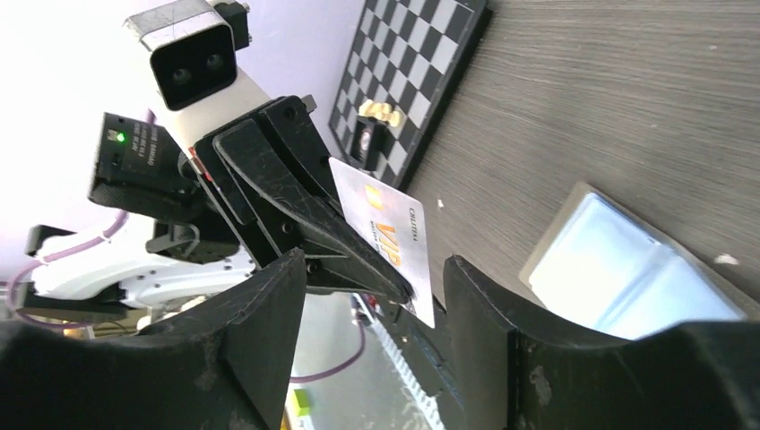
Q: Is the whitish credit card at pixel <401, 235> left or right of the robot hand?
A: right
